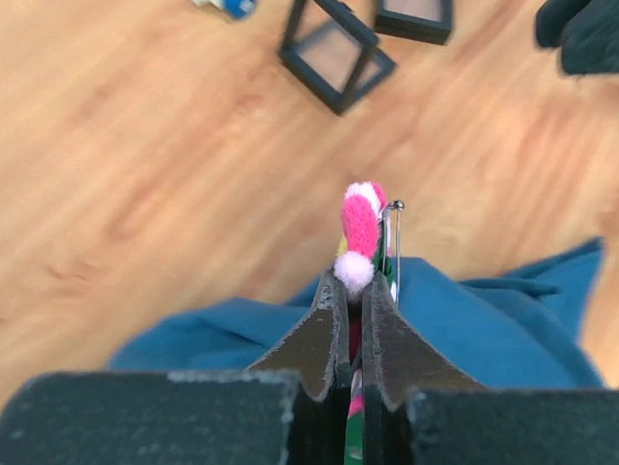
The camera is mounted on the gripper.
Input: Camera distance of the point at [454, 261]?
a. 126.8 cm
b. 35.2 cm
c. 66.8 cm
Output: b. 35.2 cm
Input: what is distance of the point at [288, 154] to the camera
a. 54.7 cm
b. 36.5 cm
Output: b. 36.5 cm
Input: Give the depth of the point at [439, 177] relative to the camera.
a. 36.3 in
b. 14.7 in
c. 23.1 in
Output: b. 14.7 in
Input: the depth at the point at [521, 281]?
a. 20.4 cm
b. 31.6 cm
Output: b. 31.6 cm
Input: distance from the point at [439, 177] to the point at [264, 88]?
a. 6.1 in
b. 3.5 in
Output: a. 6.1 in
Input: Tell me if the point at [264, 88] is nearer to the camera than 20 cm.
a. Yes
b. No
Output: b. No
